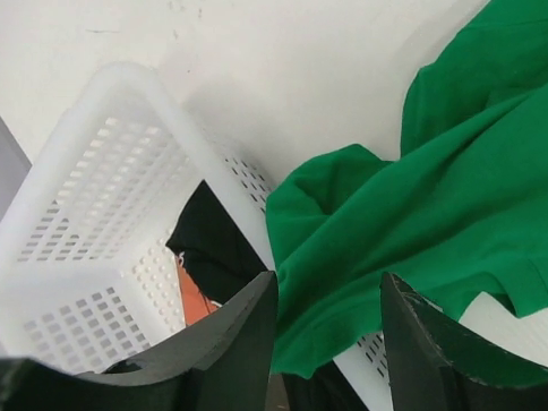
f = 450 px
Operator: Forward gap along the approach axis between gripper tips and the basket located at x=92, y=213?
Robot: around 14.1 cm
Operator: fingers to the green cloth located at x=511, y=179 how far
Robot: around 9.5 cm
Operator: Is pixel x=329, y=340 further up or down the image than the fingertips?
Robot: down
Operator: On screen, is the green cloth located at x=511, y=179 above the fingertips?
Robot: yes
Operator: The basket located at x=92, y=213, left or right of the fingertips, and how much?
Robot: left 18.0 cm
